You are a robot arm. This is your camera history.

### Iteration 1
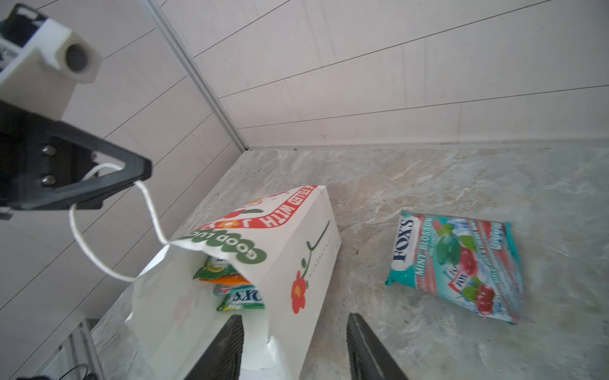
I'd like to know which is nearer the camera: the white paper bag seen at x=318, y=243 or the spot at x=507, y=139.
the white paper bag seen at x=318, y=243
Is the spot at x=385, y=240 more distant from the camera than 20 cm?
yes
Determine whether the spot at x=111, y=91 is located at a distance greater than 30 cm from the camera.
yes
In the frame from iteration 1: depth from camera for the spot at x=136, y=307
23.8 cm

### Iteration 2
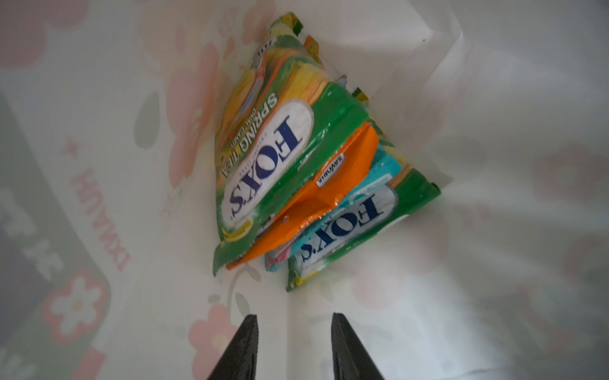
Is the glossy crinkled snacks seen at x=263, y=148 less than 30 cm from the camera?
yes
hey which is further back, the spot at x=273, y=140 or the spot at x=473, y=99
the spot at x=473, y=99
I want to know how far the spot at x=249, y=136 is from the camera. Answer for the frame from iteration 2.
15.6 cm
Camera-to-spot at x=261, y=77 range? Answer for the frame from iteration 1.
61.7 cm
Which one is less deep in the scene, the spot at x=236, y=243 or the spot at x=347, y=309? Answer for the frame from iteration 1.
the spot at x=236, y=243
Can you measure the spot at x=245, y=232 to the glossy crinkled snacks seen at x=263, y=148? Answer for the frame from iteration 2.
5.6 cm
